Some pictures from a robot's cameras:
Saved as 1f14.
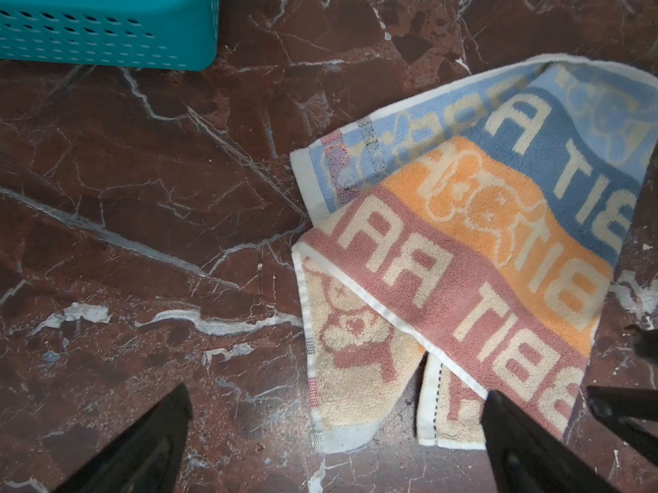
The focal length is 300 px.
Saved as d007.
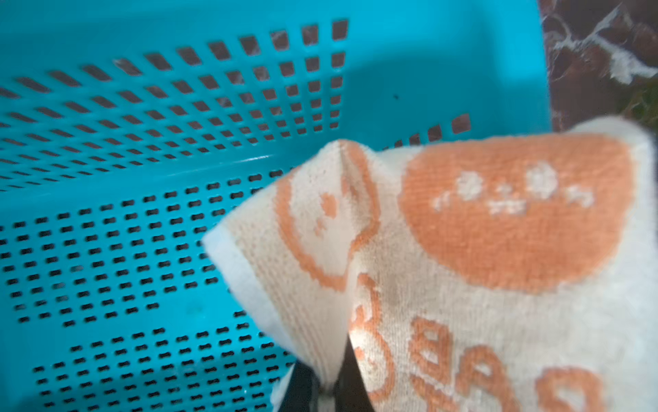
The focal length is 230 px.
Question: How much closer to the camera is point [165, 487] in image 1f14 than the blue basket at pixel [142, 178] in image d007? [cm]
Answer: 7.5 cm

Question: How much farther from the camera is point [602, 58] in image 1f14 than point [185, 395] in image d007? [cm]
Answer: 6.9 cm

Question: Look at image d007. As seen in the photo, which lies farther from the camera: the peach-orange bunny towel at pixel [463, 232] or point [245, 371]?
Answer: point [245, 371]

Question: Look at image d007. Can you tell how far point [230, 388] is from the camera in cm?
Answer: roughly 18.1 cm

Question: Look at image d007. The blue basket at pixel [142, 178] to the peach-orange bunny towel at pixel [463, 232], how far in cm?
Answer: roughly 19.5 cm

